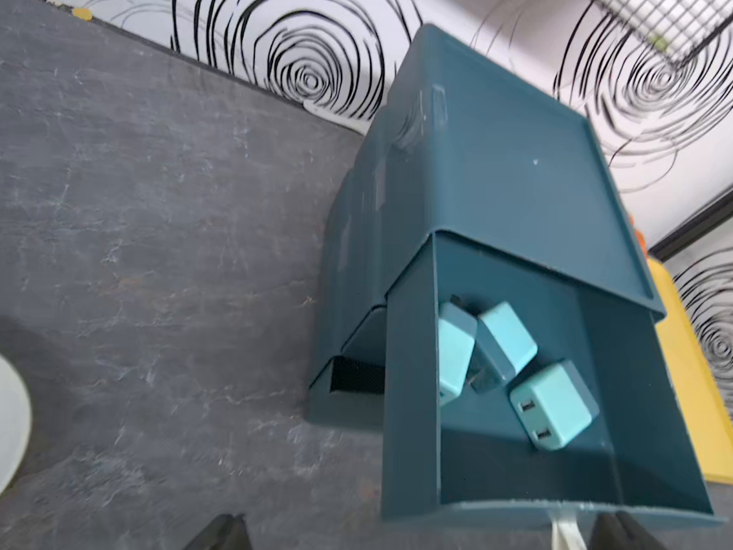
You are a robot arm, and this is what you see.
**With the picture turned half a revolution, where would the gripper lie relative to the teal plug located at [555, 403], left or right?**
right

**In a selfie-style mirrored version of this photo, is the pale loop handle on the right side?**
no

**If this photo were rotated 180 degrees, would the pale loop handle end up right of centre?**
no

